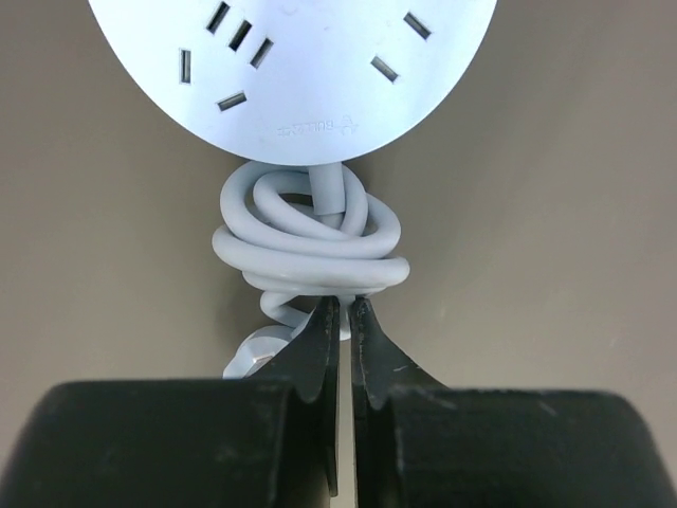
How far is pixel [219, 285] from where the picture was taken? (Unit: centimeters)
Its depth is about 16.4 centimeters.
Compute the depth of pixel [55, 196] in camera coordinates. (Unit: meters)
Looks like 0.150 meters.
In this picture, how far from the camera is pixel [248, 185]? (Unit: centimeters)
About 12.6 centimeters.
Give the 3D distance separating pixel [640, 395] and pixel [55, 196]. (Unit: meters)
I get 0.258 meters.
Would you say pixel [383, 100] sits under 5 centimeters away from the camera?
no
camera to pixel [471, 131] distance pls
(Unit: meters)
Estimated at 0.140 meters.
